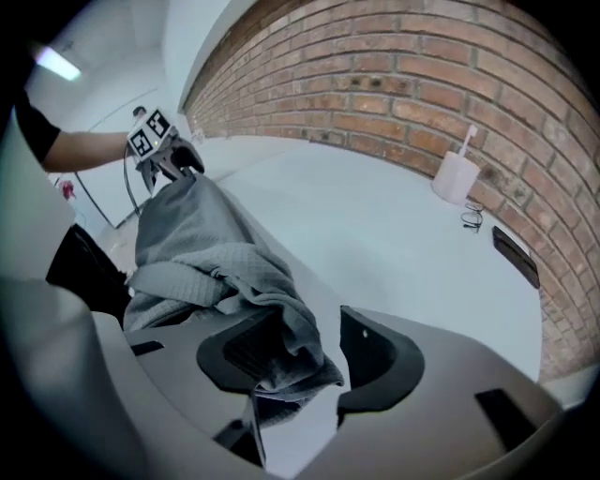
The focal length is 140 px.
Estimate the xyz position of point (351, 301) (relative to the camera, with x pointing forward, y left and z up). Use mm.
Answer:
(140, -47, -66)

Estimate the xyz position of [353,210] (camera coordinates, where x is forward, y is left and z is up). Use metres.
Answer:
(0.230, -0.079, 0.049)

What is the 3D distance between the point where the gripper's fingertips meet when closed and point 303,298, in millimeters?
43

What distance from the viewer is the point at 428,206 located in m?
0.224

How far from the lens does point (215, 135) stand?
3.801 feet

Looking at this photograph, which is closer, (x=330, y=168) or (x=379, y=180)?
(x=379, y=180)

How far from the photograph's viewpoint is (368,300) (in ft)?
0.453

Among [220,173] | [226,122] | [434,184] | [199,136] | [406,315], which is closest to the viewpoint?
[406,315]

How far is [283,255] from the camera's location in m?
0.184

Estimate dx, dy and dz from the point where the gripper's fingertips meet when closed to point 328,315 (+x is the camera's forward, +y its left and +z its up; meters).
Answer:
(0.028, -0.029, -0.025)

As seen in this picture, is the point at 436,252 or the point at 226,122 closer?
the point at 436,252

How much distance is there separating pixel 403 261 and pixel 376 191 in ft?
0.524

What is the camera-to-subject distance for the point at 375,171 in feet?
1.043

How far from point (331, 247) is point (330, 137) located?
17.70 inches

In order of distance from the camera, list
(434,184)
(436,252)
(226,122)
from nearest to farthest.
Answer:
1. (436,252)
2. (434,184)
3. (226,122)

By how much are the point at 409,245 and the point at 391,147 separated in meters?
0.317

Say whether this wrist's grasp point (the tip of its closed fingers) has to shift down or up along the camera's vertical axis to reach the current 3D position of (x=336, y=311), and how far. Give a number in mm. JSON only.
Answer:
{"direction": "down", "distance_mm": 22}

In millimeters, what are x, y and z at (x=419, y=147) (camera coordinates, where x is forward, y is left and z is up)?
(268, -288, 236)

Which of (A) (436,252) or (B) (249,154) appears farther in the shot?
(B) (249,154)

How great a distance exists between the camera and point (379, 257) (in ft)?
0.558

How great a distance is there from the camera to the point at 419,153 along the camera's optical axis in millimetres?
276

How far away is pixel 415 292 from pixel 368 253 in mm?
74

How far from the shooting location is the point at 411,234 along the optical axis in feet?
0.611

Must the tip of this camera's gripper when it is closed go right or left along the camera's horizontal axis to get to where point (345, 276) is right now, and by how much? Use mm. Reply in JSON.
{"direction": "right", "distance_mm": 52}

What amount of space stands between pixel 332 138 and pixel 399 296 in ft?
1.691

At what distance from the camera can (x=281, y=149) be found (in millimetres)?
466

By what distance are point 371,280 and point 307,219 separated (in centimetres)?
12.9
